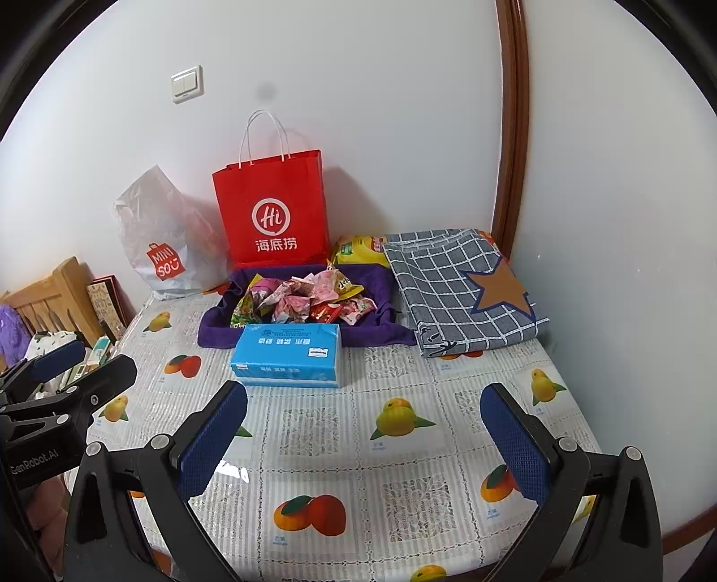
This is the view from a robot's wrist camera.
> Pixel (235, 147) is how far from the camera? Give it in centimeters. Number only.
53.0
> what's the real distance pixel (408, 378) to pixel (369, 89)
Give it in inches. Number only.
23.8
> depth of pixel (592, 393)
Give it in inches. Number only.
15.2
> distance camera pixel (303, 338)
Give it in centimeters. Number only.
38.6
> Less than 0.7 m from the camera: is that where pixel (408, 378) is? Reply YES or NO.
YES
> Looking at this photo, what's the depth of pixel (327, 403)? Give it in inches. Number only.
14.5
